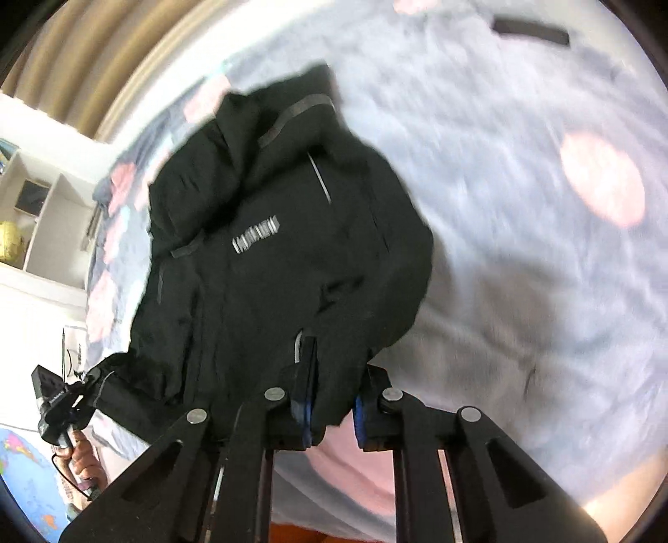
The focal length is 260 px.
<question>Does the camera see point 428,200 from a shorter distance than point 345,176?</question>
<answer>yes</answer>
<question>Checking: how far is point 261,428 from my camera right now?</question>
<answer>about 2.4 inches</answer>
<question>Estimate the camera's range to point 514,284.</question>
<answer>about 6.9 inches</answer>
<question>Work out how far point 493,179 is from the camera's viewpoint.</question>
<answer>about 7.9 inches</answer>
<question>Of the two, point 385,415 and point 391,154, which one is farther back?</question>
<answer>point 391,154</answer>
